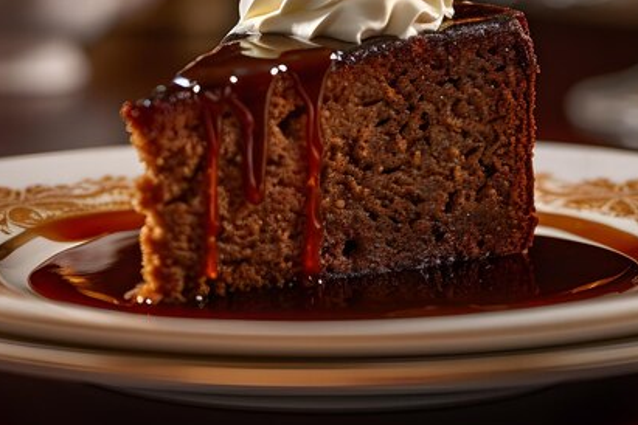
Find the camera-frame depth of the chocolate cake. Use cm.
59.6

